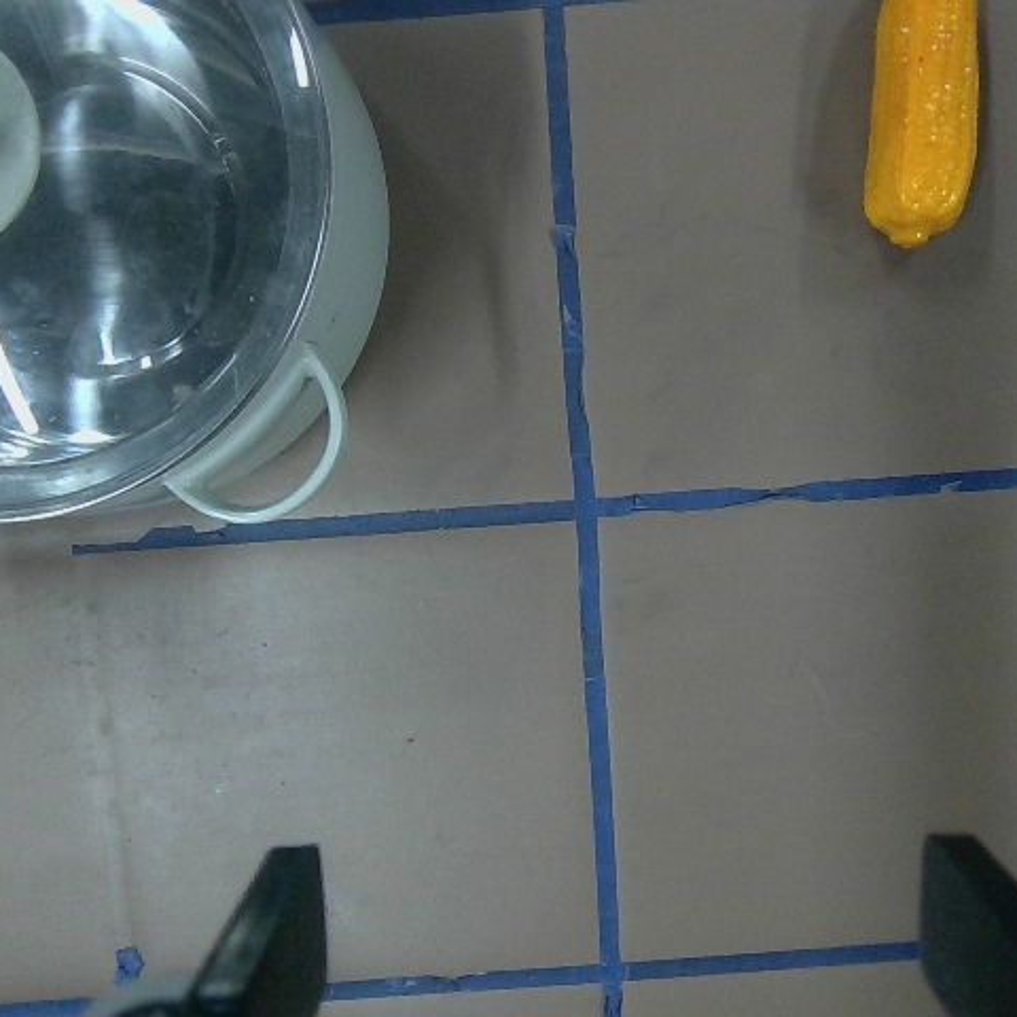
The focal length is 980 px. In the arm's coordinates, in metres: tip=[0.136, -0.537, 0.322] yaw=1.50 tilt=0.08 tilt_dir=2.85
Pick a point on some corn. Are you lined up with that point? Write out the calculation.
Corn: at (926, 90)
Where the gripper would land: (563, 612)
Gap right in the image ≈ 0.159 m
Gap up in the image ≈ 0.226 m
Image right, in the arm's axes = (cos(yaw), sin(yaw)) = (cos(1.50), sin(1.50)) = (0.071, 0.997)
Image up, in the arm's axes = (-sin(yaw), cos(yaw)) = (-0.997, 0.071)
Move = gap right × image right + gap up × image up = 0.159 × (0.071, 0.997) + 0.226 × (-0.997, 0.071) = (-0.214, 0.175) m
New position = tip + move = (0.136, -0.537) + (-0.214, 0.175) = (-0.078, -0.362) m
Length of the move = √((-0.214)² + 0.175²) = 0.276 m
Lined up (within 0.02 m)? 0.276 ≥ 0.02, so no
